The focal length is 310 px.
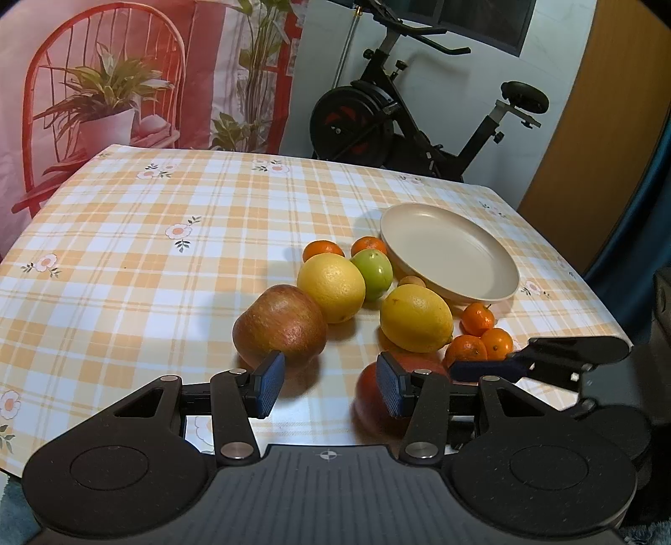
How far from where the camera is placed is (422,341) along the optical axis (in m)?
0.237

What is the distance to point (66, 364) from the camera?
6.90 inches

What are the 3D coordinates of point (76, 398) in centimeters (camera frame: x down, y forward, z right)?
(8.2, 16.1, -18.3)

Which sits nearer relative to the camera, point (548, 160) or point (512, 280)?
point (512, 280)

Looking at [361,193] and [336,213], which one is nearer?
[336,213]

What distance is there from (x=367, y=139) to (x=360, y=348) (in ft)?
4.330

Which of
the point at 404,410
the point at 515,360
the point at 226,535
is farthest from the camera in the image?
the point at 515,360

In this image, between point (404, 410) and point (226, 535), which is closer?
point (226, 535)

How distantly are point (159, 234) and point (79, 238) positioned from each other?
104 mm

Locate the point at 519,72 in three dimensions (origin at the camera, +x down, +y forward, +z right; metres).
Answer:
(-0.963, 0.970, 0.865)

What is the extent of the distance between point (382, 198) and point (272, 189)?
6.80 inches

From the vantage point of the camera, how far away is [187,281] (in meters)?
0.269

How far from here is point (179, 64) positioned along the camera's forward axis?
0.529 m

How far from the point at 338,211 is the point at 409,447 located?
382mm

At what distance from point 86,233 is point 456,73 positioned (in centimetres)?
158.0

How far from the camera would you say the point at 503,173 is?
1268 mm

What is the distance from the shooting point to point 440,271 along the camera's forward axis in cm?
35.7

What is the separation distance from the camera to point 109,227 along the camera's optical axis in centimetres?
29.8

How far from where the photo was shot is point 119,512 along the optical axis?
35 millimetres

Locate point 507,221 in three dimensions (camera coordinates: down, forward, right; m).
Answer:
(-0.126, 0.542, 0.355)

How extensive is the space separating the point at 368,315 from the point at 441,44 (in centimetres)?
154.7

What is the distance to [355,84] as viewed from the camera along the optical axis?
1.235 m

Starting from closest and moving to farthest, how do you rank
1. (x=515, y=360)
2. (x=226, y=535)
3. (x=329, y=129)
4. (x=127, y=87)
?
(x=226, y=535), (x=515, y=360), (x=127, y=87), (x=329, y=129)
